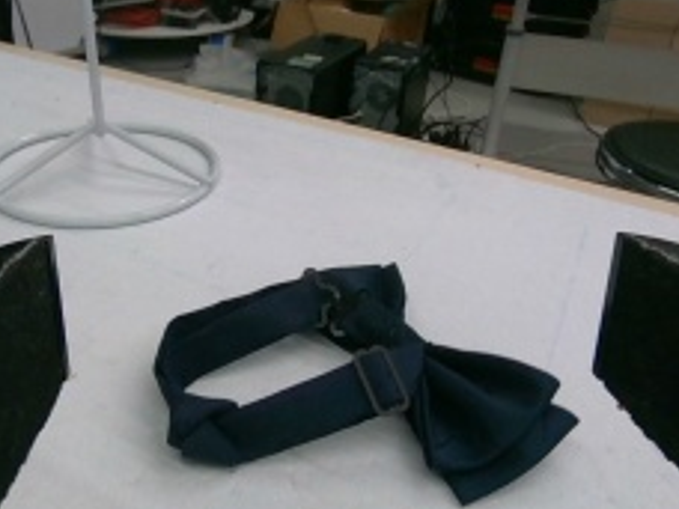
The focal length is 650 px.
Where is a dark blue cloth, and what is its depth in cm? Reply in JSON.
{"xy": [486, 421], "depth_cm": 20.5}
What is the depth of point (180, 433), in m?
0.197
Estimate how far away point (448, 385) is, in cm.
21.5
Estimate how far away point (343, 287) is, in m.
0.254
